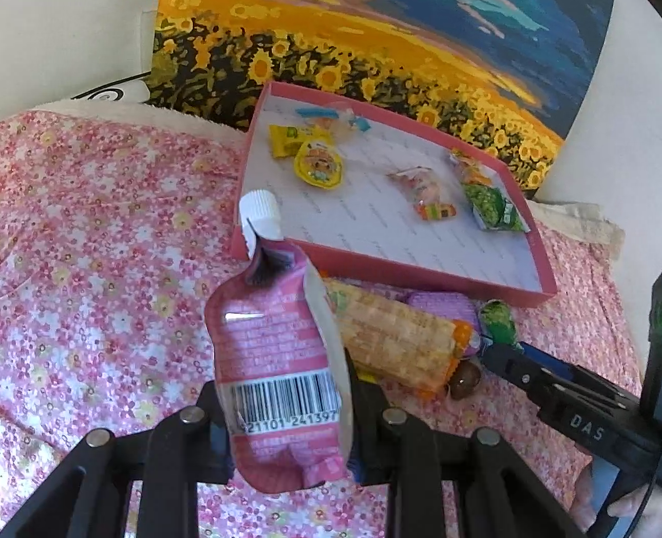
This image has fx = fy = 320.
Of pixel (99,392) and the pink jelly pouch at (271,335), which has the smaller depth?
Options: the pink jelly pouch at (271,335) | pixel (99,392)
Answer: the pink jelly pouch at (271,335)
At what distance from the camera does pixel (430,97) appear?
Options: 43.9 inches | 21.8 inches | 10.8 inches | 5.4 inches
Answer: 10.8 inches
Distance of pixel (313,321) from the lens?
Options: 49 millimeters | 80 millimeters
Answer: 80 millimeters
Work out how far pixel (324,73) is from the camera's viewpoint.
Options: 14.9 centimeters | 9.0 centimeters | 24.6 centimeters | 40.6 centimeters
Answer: 24.6 centimeters
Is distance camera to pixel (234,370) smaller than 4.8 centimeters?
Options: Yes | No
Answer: No
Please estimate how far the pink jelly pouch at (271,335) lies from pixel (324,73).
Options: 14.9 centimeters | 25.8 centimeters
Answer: 25.8 centimeters
